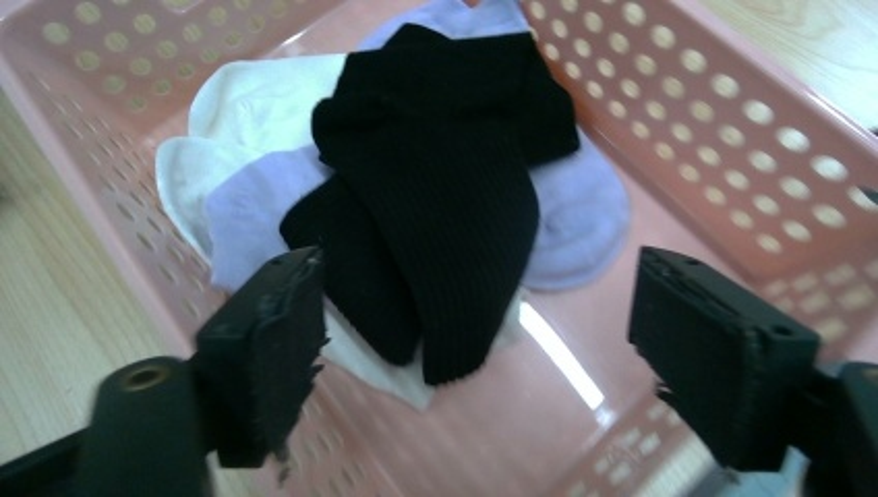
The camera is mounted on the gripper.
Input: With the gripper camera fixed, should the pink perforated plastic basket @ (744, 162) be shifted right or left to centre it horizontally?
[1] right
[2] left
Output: [2]
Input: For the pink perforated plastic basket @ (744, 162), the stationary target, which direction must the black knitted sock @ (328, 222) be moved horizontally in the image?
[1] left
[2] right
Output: [2]
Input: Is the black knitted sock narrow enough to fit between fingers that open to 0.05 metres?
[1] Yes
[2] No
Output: [1]
